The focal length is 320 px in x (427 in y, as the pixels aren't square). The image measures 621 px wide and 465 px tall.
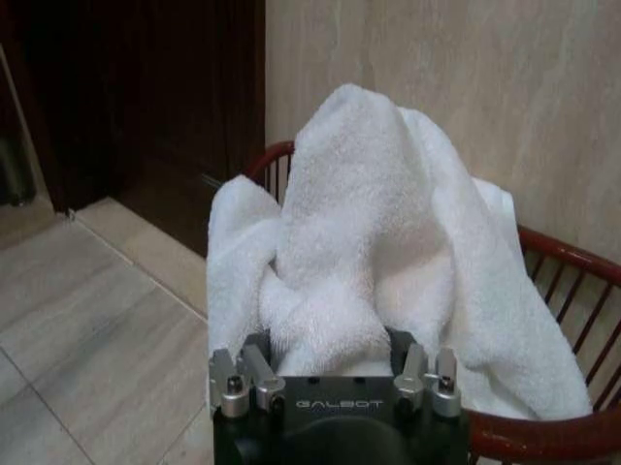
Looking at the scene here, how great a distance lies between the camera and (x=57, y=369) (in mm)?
627

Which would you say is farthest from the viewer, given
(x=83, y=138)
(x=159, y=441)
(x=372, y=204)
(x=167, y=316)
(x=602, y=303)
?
(x=83, y=138)

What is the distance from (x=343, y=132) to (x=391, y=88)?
0.164m

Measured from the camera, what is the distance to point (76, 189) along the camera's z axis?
3.156 ft

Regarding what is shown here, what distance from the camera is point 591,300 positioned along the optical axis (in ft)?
0.936

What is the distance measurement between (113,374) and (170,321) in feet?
0.442

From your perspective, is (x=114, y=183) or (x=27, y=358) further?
(x=114, y=183)

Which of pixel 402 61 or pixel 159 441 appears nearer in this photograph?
pixel 402 61

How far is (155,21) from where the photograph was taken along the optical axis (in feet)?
2.184

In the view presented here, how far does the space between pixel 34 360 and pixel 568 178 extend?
912 millimetres

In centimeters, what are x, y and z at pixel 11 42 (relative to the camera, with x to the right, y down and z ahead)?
(-76.3, -36.9, 78.9)

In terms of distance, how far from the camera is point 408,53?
1.083 feet

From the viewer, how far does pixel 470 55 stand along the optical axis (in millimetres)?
301

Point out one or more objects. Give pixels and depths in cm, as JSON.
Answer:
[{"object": "towel", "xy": [388, 262], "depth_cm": 22.4}, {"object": "hamper", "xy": [568, 254], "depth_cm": 28.5}]

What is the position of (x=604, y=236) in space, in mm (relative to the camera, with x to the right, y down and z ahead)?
(269, 0, 286)

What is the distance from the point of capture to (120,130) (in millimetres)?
886

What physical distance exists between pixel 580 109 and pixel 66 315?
945 mm

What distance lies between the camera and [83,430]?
0.553 meters
